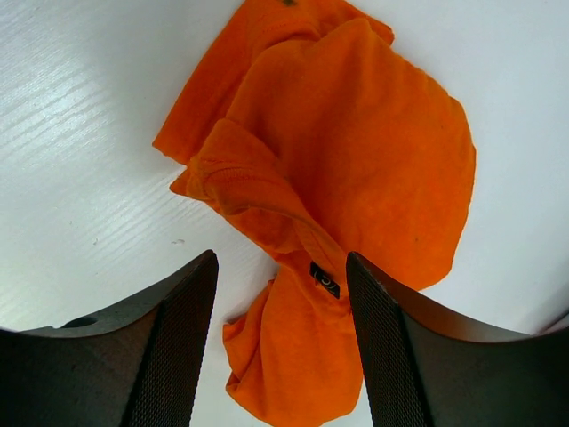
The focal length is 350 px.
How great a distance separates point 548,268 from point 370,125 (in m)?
0.35

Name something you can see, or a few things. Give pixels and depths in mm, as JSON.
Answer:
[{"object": "orange t-shirt", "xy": [356, 160], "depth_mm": 161}]

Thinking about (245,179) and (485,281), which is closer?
(245,179)

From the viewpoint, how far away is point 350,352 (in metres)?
0.23

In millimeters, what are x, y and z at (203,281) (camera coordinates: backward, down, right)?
(-119, 23, -28)

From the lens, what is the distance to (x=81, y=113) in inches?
6.16

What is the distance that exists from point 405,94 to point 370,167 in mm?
36

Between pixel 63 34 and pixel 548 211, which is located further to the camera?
pixel 548 211

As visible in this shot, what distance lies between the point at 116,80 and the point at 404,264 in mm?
170

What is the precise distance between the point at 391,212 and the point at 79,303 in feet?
0.60

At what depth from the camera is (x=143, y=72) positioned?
0.16m

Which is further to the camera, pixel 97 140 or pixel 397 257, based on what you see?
pixel 397 257

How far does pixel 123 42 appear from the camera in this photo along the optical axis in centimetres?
14.9

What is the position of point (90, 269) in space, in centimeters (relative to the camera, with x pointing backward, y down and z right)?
(-19.4, 3.1, -11.0)

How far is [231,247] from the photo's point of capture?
0.723 ft

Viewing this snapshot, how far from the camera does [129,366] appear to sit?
65 mm

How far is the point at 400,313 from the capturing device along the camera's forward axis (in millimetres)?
81

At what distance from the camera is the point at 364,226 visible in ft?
0.56
